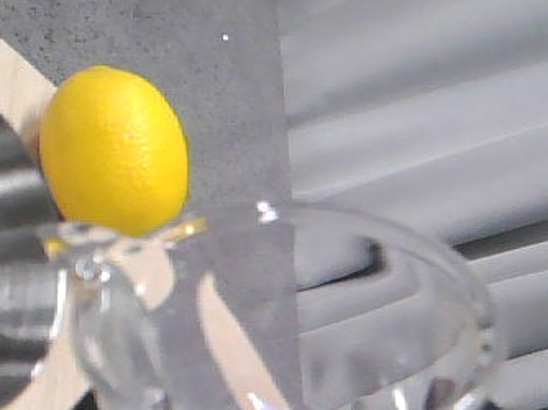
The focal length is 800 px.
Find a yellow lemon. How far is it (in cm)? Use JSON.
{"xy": [114, 159], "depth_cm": 33.8}
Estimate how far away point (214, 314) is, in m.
0.117
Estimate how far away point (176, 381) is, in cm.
10.8
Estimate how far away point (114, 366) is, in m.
0.091
